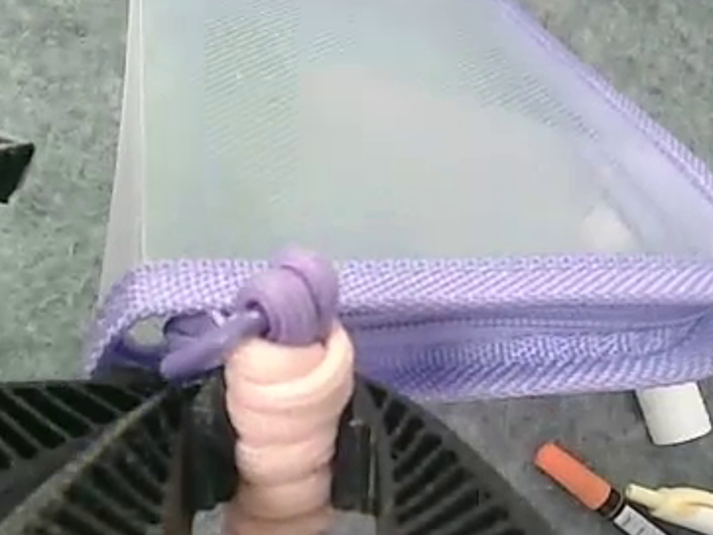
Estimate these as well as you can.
The camera depth at the spot at (195, 437) is 11.6 cm.
The pink ringed zipper charm near (288, 372) appears at a camera distance of 10.9 cm.
Taking depth into account, the spot at (363, 463) and the pink ringed zipper charm near (288, 372) are 1.7 cm apart.
The spot at (276, 301) has a depth from the camera of 10.6 cm.
Checking the spot at (686, 425) against the spot at (363, 463), the farther from the camera turns out to be the spot at (686, 425).
The front-to-back separation from the spot at (580, 296) back to the spot at (8, 124) is 14.4 cm.
